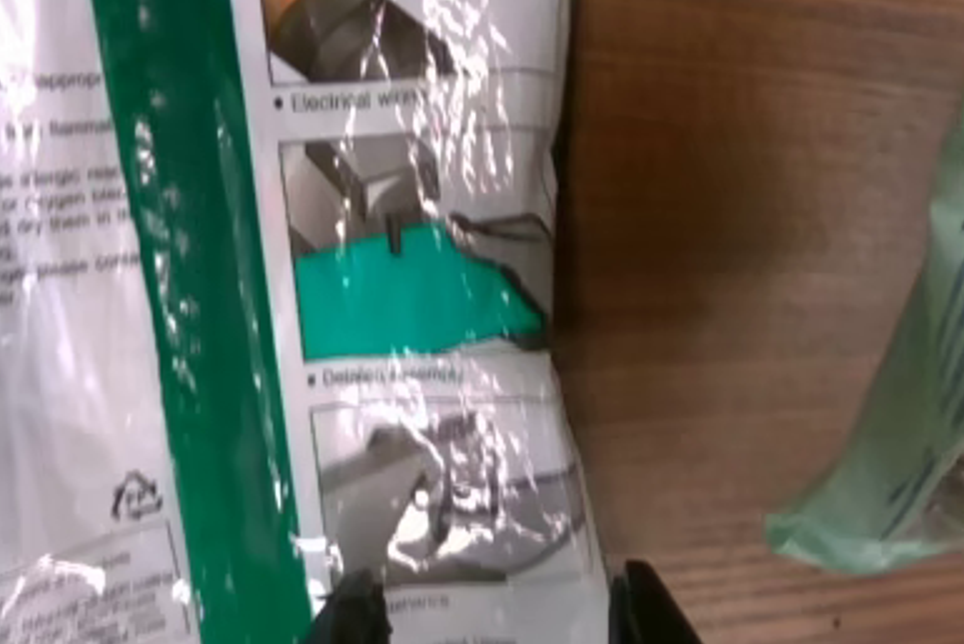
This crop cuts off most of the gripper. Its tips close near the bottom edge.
right of the claw: the packet at <334, 8>?
a. Yes b. No
b
In the gripper's own coordinates, how far up or down is the packet at <334, 8> from its approach axis?
a. down 0.060 m b. up 0.060 m
b
From the fingertips, how far forward (along the gripper axis) is the packet at <334, 8>?
a. 0.070 m b. 0.151 m c. 0.032 m
a
